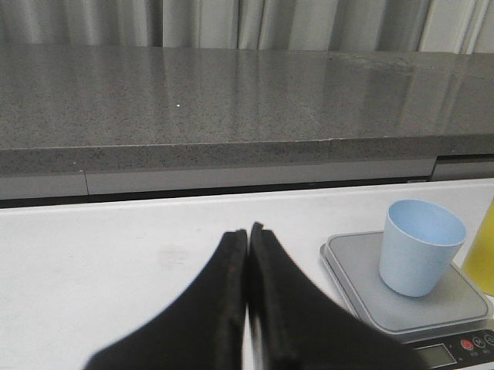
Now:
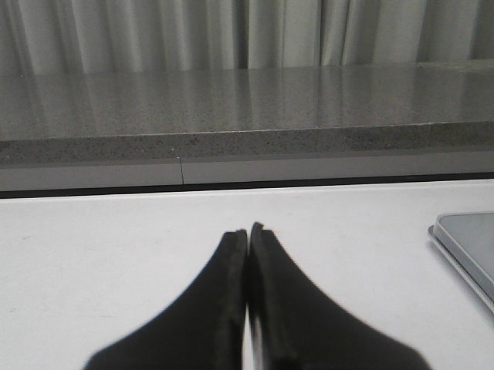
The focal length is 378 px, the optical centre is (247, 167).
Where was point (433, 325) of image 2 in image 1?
hidden
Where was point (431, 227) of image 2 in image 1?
[322, 247]
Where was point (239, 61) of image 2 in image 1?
[153, 36]
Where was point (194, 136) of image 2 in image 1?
[99, 150]
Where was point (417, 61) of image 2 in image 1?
[329, 49]
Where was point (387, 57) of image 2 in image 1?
[302, 42]
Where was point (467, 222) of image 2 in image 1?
[351, 244]
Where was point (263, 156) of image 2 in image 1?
[173, 168]
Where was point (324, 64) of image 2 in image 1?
[242, 47]
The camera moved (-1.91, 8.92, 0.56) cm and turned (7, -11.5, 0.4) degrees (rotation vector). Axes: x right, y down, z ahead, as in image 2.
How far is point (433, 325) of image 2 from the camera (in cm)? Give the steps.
In image 1: hidden, so can't triangulate
Depth by eye: about 33.2 cm
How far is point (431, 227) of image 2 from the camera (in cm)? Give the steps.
In image 1: (322, 247)
Lens distortion: small
With the camera's turn undone = (322, 247) rotated by (-7, 11.5, -0.4) degrees = (411, 303)
Disparity in y = 303 - 227 = 76 px
Pixels from centre = 303 - 167 = 136 px
Depth = (focal length * move down - pixels from centre * move ahead) / disparity = (378 * 8.92 - 136 * 0.56) / 76 = (3371.76 - 76.16) / 76 = 3295.6 / 76 = 43.4 cm
